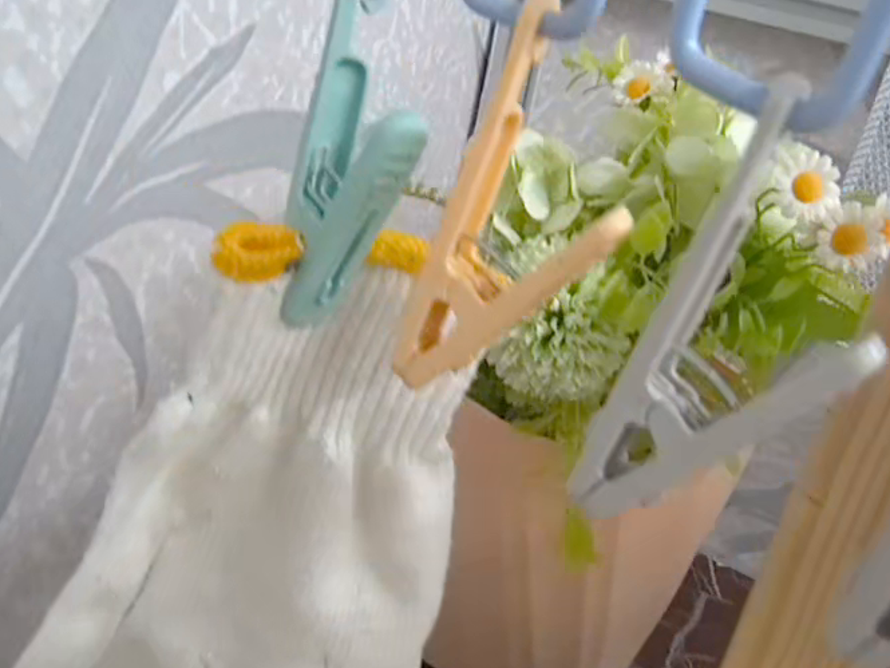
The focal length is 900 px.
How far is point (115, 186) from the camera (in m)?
0.430
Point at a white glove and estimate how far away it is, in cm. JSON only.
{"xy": [205, 595], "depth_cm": 25.6}
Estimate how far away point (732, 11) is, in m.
0.622
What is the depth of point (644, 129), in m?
0.382
